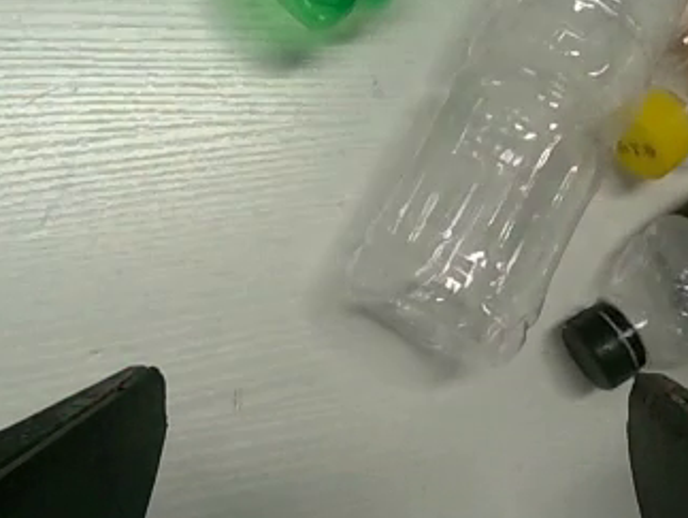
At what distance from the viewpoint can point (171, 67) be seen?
289 mm

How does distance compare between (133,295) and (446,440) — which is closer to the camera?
(133,295)

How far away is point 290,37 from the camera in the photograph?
0.992 ft

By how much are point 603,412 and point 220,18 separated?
0.698 feet

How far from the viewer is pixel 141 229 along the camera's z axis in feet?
0.931

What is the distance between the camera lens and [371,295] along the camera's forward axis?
0.967ft

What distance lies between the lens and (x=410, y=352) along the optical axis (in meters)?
0.311

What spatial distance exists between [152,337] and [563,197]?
147 millimetres

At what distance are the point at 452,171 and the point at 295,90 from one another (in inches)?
2.59

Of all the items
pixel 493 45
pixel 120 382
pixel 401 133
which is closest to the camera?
pixel 120 382

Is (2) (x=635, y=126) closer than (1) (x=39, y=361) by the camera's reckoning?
No

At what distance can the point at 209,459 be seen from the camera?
287 millimetres

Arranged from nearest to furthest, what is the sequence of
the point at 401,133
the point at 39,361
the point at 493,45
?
1. the point at 39,361
2. the point at 493,45
3. the point at 401,133

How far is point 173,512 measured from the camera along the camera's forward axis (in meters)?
0.282

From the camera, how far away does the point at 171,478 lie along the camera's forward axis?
0.283 m

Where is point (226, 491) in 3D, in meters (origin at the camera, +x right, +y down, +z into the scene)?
(-0.040, 0.080, 0.288)

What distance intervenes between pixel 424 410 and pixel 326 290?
0.192 feet

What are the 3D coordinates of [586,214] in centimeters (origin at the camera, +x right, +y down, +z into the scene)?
(10.0, -1.8, 33.8)

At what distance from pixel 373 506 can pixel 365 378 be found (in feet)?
0.154

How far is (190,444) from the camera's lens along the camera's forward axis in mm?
285

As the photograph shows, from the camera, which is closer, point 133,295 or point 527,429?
point 133,295

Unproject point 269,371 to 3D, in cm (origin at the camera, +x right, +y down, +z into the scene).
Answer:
(-2.5, 4.0, 29.4)

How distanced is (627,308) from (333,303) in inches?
4.55
